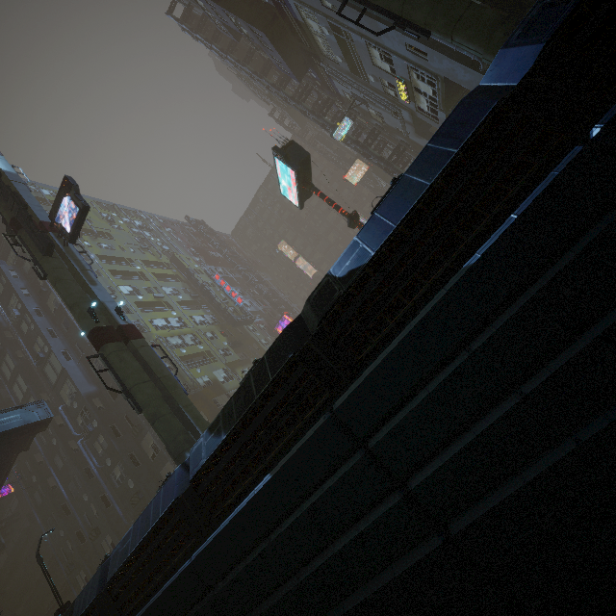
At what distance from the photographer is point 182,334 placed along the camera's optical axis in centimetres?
3634

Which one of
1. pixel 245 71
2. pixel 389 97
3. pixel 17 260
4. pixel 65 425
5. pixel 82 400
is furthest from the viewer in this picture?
pixel 245 71

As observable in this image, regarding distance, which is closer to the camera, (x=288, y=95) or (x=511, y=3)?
(x=511, y=3)

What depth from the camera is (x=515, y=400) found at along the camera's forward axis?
4.82m

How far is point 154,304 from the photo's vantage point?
38500 millimetres

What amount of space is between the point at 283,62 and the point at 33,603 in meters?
59.9

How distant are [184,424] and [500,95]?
15121 millimetres

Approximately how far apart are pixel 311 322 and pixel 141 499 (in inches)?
991

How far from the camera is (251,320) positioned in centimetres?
4541

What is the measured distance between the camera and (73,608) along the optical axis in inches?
471

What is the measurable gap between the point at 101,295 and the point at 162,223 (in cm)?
4681

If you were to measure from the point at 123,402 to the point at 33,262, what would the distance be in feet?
50.3

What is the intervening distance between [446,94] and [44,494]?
152ft

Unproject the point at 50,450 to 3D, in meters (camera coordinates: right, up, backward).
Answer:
(-24.29, -13.49, -29.06)

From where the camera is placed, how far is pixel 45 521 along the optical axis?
29.9m

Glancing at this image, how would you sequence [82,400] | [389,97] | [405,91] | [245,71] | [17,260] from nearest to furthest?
[405,91], [389,97], [82,400], [17,260], [245,71]

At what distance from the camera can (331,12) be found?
17203mm

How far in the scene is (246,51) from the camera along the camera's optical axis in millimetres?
37531

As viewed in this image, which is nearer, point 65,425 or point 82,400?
point 82,400

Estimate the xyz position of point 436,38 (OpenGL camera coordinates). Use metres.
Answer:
(5.58, 11.73, -13.38)

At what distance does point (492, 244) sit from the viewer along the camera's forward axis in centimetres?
485

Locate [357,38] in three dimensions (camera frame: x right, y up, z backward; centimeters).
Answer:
(285, 1549, -1773)
